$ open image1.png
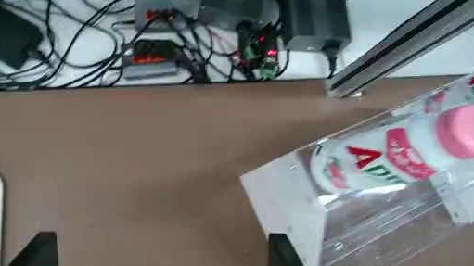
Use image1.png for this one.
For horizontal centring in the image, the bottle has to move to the left.
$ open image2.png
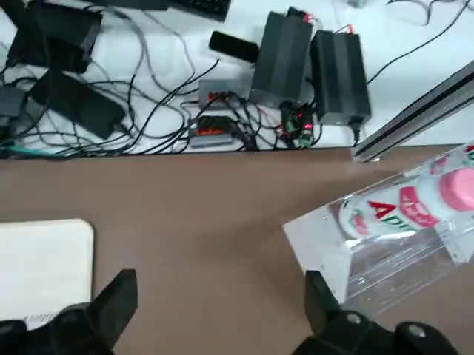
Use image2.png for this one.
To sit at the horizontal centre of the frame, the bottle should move left.
